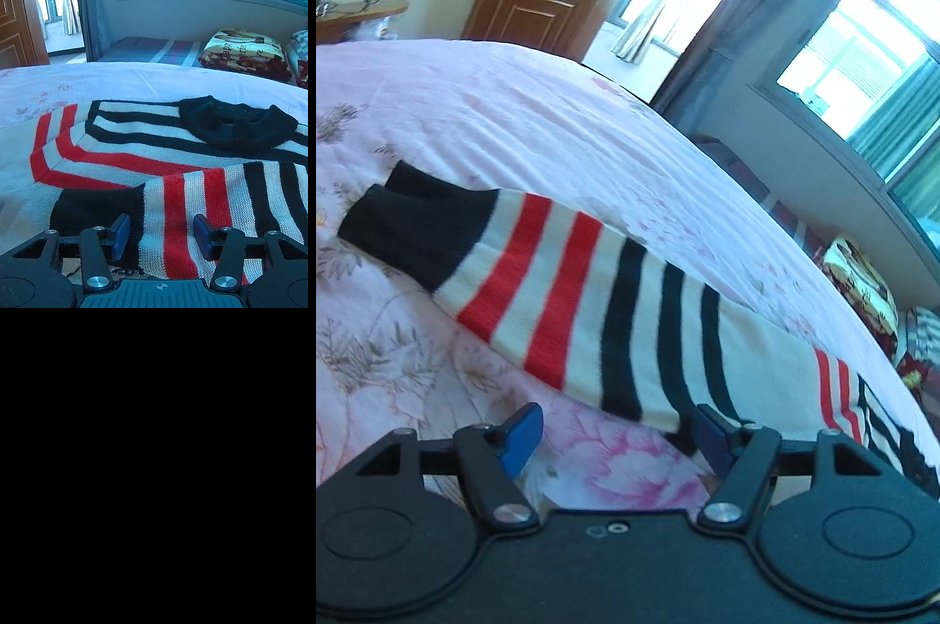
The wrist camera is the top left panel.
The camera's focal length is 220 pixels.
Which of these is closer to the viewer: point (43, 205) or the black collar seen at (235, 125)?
Closer: point (43, 205)
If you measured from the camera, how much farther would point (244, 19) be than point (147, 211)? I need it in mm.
About 1225 mm further away.
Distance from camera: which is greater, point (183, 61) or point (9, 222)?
My answer is point (183, 61).
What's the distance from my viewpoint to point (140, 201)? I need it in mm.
Depth: 171 mm.
